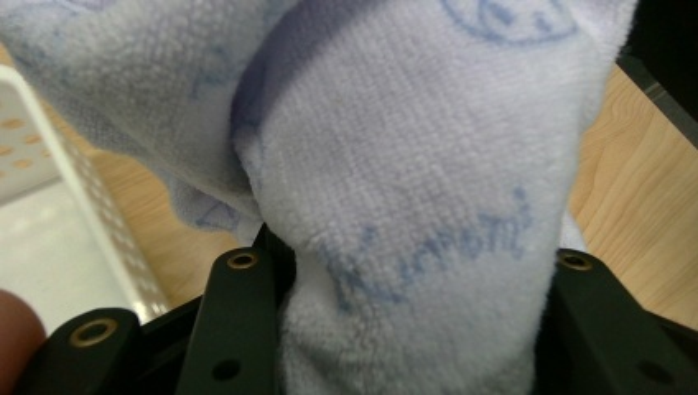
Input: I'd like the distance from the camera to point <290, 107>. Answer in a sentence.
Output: Point <290, 107> has a depth from the camera of 0.062 meters.
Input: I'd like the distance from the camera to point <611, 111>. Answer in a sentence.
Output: Point <611, 111> has a depth from the camera of 0.339 meters.
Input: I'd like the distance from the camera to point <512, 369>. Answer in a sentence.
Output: Point <512, 369> has a depth from the camera of 0.063 meters.
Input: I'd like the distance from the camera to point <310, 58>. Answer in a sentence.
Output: Point <310, 58> has a depth from the camera of 0.060 meters.
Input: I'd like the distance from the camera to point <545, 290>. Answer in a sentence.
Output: Point <545, 290> has a depth from the camera of 0.064 meters.
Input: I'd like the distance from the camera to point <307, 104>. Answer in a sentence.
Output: Point <307, 104> has a depth from the camera of 0.061 meters.
